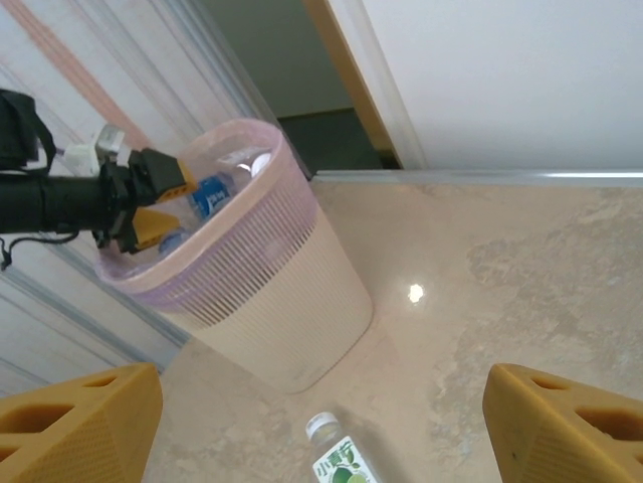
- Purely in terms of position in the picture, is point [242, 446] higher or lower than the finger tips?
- Lower.
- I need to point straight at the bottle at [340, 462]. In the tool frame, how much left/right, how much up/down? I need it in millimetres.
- 19 mm to the right and 333 mm down.
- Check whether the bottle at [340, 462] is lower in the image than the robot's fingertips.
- Yes.
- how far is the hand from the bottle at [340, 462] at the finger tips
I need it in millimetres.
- 390 mm.
